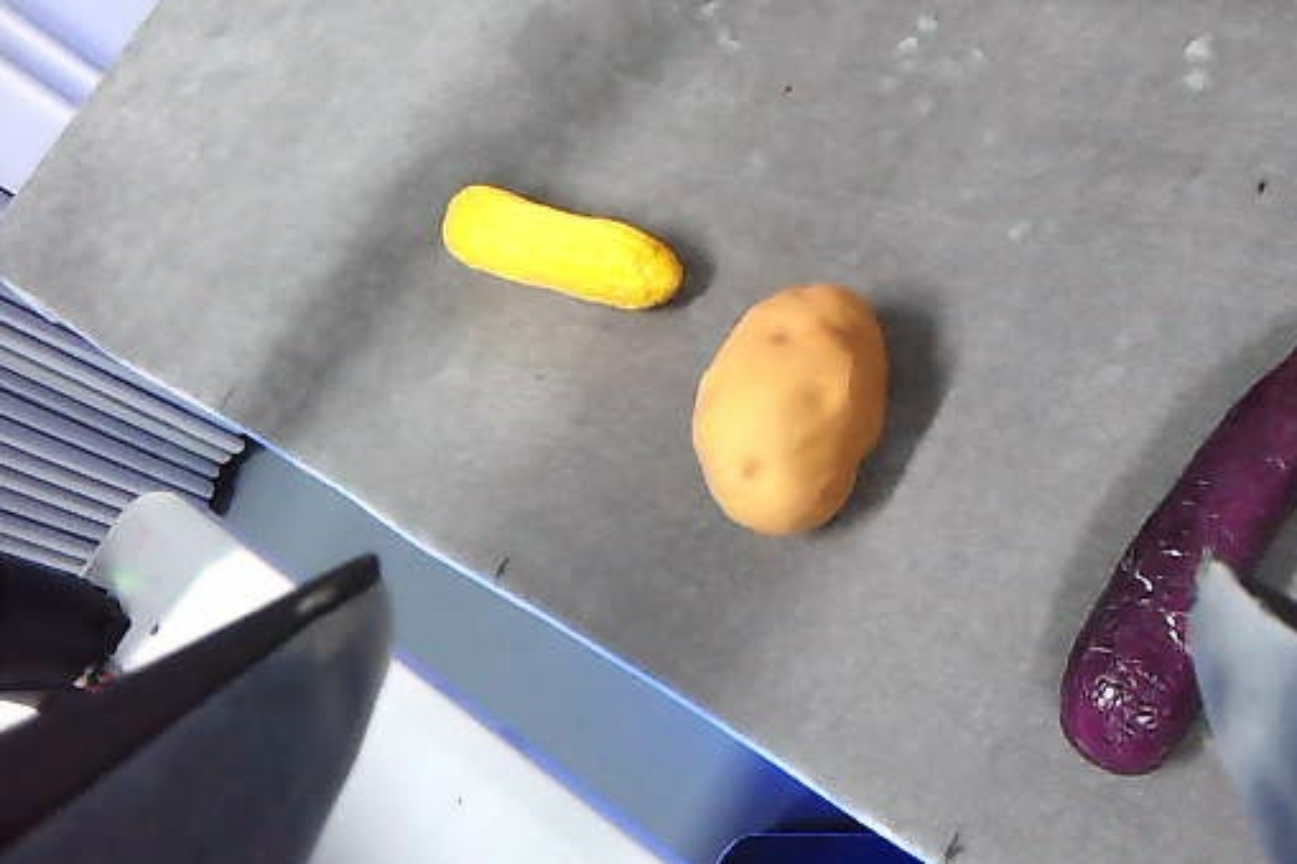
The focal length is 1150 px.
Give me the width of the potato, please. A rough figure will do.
7 centimeters
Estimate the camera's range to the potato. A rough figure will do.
39 centimeters
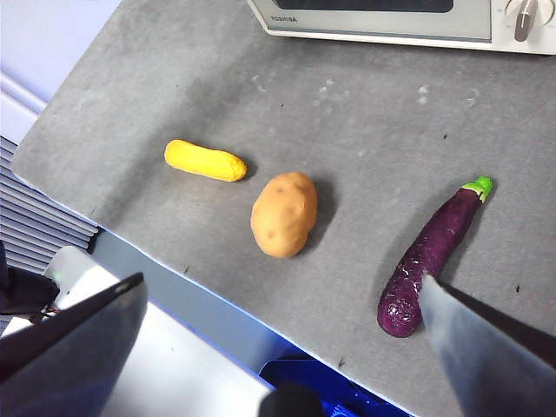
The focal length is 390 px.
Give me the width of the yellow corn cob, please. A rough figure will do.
3 centimeters
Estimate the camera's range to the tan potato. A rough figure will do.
38 centimeters
